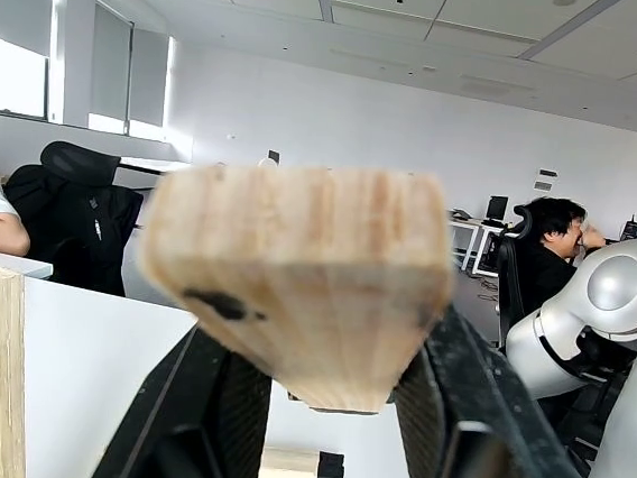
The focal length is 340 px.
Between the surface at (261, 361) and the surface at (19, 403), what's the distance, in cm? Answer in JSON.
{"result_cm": 20}
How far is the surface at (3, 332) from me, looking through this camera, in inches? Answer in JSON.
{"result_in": 7}
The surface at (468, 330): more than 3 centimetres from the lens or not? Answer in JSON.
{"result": true}
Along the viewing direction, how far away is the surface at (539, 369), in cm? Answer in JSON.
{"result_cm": 33}
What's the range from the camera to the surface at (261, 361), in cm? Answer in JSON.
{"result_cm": 6}
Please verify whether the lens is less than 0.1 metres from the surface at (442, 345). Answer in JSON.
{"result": true}
